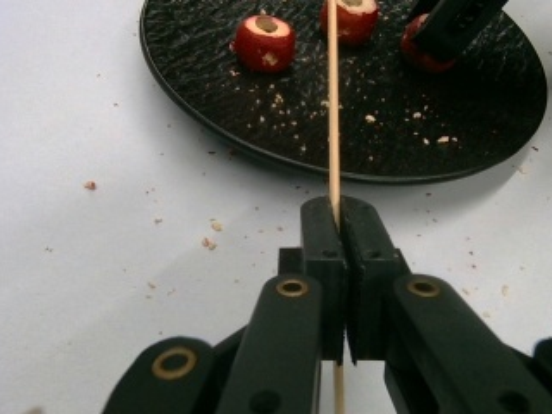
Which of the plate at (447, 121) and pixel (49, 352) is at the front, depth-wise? pixel (49, 352)
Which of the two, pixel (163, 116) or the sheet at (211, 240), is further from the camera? pixel (163, 116)
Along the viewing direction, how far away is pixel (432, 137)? 16.4 centimetres
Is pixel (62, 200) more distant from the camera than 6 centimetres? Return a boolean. true
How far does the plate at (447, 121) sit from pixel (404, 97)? 2.5 centimetres
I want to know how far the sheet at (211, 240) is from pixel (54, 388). 6.5 centimetres
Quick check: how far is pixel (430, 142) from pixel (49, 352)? 16.2 centimetres
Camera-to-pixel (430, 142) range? 16.1 centimetres
